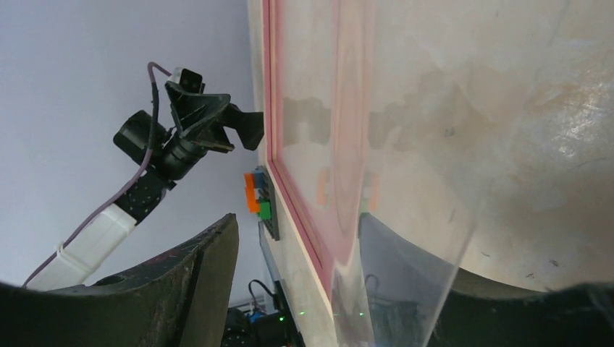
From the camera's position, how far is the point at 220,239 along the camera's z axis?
0.113m

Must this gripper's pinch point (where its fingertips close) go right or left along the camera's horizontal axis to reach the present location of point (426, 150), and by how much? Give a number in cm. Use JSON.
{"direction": "right", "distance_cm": 6.6}

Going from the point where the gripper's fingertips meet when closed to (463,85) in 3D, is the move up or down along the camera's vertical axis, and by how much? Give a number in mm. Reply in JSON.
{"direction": "up", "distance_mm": 59}

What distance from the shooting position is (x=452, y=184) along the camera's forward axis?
148 millimetres

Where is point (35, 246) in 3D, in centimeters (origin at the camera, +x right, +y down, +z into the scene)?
(-61.3, 16.1, 69.6)

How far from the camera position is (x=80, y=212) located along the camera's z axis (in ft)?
2.296

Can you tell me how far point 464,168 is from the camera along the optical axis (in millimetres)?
139

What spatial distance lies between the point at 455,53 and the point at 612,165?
71 millimetres

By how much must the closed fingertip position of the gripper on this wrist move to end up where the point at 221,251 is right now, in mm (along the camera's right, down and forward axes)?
(-28, 7, -34)

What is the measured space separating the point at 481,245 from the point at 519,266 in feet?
0.059

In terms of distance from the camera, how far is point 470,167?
13.6 cm

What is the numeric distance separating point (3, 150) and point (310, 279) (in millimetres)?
650

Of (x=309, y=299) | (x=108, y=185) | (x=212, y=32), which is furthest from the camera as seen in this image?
(x=108, y=185)

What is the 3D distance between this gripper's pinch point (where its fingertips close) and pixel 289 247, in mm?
396

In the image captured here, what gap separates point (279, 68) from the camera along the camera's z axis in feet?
1.362

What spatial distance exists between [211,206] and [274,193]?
0.285 meters

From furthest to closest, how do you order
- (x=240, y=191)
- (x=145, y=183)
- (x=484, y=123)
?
(x=240, y=191) > (x=145, y=183) > (x=484, y=123)

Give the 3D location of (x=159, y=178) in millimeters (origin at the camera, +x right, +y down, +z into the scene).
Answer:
(-229, 5, 483)

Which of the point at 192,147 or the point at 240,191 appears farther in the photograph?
the point at 240,191

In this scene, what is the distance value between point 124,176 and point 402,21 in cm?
70.7

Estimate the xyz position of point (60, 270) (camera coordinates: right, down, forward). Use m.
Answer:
(-0.373, 0.144, 0.467)

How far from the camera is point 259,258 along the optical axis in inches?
36.18

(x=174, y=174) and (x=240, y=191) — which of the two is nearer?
(x=174, y=174)

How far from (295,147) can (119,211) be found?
0.296 m

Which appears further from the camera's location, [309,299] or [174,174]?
[174,174]

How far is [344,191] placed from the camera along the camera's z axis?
0.271m

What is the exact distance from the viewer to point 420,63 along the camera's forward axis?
0.512 ft
